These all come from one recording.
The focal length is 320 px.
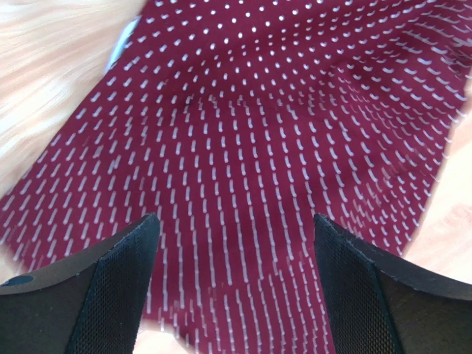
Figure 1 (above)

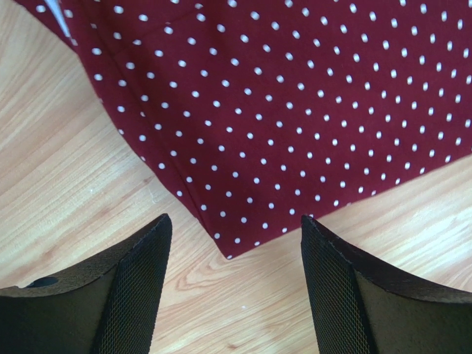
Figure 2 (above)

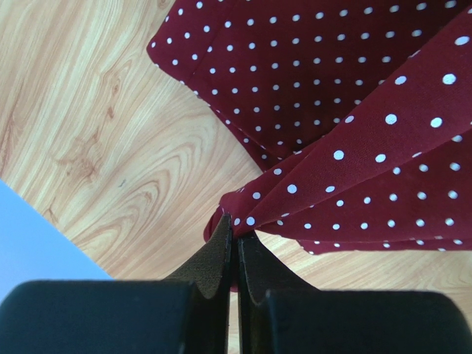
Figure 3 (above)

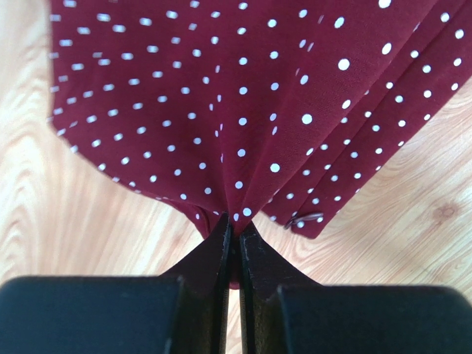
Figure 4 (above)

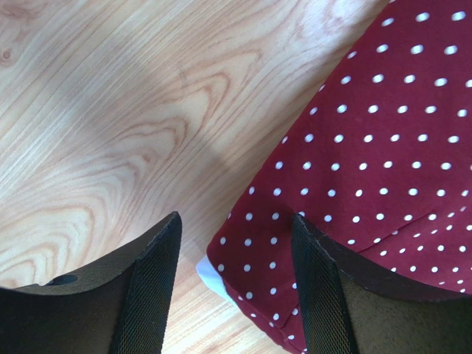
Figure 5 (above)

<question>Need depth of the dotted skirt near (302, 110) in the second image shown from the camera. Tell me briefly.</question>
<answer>Around 18.8 centimeters.</answer>
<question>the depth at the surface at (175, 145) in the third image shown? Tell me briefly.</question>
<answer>Depth: 25.3 centimeters.</answer>
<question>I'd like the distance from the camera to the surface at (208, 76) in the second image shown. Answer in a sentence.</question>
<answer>Its depth is about 17.4 centimeters.</answer>
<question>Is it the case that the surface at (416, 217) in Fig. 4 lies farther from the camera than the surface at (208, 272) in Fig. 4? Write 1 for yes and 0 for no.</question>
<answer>1</answer>
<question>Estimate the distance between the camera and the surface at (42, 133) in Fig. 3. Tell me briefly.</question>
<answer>Maybe 29.2 centimeters.</answer>
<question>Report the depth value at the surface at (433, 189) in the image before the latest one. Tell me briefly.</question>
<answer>About 19.0 centimeters from the camera.</answer>
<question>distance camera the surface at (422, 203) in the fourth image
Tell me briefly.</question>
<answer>Roughly 19.5 centimeters from the viewpoint.</answer>
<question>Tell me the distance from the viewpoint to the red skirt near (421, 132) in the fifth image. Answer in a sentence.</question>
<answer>The depth is 15.3 centimeters.</answer>
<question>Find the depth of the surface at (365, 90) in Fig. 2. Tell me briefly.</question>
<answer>Estimated at 18.6 centimeters.</answer>
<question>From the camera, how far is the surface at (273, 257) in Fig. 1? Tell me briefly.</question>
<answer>31.4 centimeters, roughly.</answer>
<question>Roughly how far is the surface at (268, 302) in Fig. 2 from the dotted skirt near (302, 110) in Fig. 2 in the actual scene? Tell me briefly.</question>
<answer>Roughly 15.9 centimeters.</answer>
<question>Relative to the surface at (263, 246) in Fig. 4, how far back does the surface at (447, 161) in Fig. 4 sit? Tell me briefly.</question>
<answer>7.9 centimeters farther.</answer>
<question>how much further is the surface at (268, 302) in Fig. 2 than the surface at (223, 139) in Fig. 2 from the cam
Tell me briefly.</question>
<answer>Looks like 7.0 centimeters.</answer>
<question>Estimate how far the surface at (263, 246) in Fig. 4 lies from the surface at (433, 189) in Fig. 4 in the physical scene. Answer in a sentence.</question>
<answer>They're about 14.0 centimeters apart.</answer>
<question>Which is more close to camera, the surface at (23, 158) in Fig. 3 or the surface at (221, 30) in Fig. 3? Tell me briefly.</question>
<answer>Should be the surface at (221, 30) in Fig. 3.</answer>
